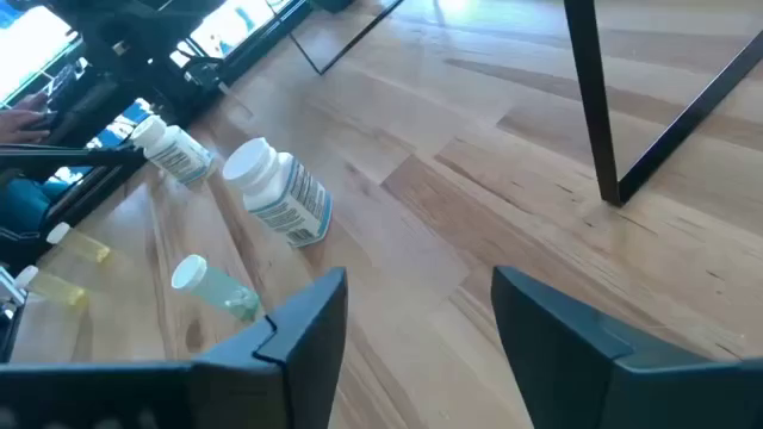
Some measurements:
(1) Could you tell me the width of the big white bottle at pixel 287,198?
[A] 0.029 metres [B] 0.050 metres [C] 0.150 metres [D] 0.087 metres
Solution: B
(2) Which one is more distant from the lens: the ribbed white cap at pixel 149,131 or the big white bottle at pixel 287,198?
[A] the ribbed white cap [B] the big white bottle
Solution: A
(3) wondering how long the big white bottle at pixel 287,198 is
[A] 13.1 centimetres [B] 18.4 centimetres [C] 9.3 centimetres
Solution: C
